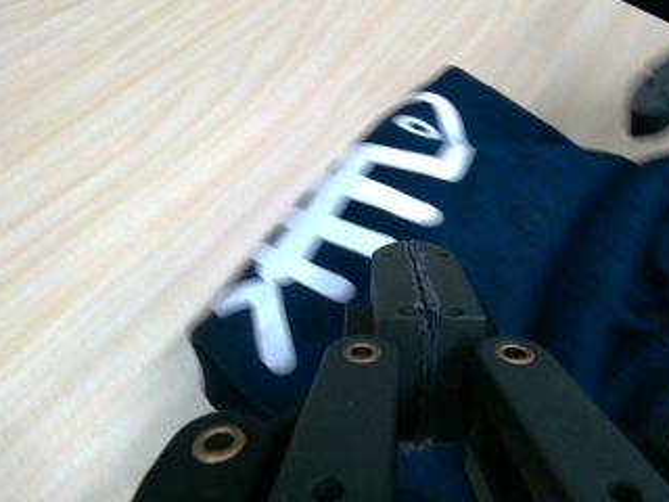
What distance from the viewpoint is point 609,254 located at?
145mm

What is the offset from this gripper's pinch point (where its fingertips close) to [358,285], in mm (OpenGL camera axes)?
(-10, -4, -45)

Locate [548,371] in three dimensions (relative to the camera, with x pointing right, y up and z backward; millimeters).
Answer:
(32, -18, -65)

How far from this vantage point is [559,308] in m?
0.138

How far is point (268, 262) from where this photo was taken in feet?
0.562

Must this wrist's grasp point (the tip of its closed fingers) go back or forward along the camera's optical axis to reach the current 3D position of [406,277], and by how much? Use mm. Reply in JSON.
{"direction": "back", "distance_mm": 19}

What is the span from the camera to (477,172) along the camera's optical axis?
17.4 centimetres

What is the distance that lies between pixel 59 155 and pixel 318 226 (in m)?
0.167

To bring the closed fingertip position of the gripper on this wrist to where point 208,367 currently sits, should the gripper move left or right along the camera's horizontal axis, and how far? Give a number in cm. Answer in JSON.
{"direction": "left", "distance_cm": 6.1}

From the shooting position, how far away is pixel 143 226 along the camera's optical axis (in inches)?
9.23

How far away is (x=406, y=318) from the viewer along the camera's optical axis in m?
0.080

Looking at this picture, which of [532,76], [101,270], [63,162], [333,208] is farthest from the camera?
[532,76]

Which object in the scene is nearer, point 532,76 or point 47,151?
point 47,151

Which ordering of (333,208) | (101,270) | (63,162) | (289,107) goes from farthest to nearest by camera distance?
(289,107), (63,162), (101,270), (333,208)

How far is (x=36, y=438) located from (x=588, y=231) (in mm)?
226

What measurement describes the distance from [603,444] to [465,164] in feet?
0.460

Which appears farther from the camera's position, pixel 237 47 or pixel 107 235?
pixel 237 47

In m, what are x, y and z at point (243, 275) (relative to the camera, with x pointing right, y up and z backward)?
(-0.033, -0.009, -0.172)

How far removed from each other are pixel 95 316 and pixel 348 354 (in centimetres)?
17.7

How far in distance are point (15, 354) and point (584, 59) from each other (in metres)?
0.386

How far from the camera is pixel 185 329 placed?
0.691 ft

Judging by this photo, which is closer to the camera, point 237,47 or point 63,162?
point 63,162

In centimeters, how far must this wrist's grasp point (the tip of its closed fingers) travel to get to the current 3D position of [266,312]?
6.4

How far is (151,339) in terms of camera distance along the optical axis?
20.8 cm

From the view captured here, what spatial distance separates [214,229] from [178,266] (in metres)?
0.026

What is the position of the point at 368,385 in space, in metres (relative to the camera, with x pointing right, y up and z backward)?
(0.005, -0.019, -0.064)

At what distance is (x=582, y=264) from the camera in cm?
14.8
